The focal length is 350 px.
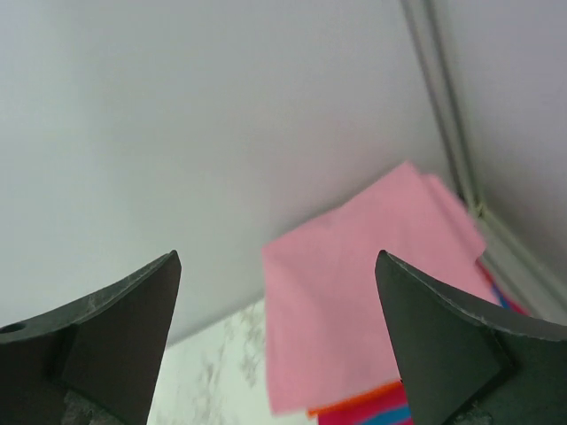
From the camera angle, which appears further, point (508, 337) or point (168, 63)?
point (168, 63)

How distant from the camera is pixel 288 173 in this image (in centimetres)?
45.8

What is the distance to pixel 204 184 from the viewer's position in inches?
17.51

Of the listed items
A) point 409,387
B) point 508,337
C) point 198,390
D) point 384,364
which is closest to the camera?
point 508,337

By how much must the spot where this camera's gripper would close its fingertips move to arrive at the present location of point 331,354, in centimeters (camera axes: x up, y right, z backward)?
(-12.0, 5.1, -19.4)

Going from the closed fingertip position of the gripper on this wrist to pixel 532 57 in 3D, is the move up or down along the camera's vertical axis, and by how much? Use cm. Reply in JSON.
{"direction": "up", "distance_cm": 13.3}

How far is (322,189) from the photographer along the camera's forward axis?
0.486 meters

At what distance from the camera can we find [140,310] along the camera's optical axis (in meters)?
0.108

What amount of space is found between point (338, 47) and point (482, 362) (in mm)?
355

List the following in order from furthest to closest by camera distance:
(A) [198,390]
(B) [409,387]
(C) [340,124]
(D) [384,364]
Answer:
(A) [198,390]
(C) [340,124]
(D) [384,364]
(B) [409,387]

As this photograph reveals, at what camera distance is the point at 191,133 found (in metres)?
0.395

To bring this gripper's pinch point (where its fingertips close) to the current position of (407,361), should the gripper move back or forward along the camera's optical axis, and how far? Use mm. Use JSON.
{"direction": "back", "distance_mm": 34}

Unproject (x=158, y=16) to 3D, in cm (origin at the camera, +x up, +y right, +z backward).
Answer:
(17.9, -11.3, -31.2)

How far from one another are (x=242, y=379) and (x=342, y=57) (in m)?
0.479

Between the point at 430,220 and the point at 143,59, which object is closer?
the point at 143,59

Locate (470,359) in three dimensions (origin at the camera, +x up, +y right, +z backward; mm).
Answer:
(-32, 42, -76)

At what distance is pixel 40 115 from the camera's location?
35.0cm

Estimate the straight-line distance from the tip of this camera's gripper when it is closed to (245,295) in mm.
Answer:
487

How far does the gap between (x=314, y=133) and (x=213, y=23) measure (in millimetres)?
166

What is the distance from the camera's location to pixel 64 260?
485mm

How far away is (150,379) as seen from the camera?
0.378 ft

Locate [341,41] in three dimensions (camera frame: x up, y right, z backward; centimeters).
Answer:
(17.9, 6.2, -35.7)

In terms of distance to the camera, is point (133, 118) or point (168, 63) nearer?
point (168, 63)

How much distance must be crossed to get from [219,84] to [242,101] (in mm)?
31

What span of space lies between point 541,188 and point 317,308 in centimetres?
25.7

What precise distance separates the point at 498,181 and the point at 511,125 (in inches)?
4.96

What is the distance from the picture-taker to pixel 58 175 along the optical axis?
399 millimetres
